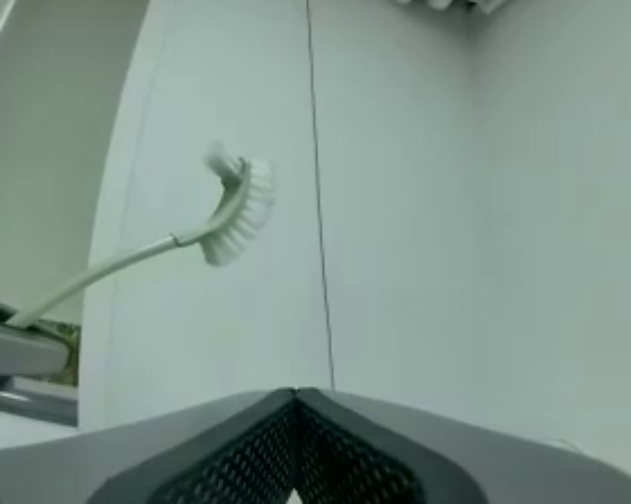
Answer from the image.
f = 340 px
Compare the depth of point (154, 304) and point (307, 138). Which is farther?
point (307, 138)

Compare the depth of point (478, 277) and point (149, 275). Which is farther?
point (478, 277)

Find the distance between point (422, 376) and the camera. No need to be exact.
approx. 1.3 metres

Tell me the distance from the camera to point (366, 64). No need to be exact.
approx. 1.3 metres

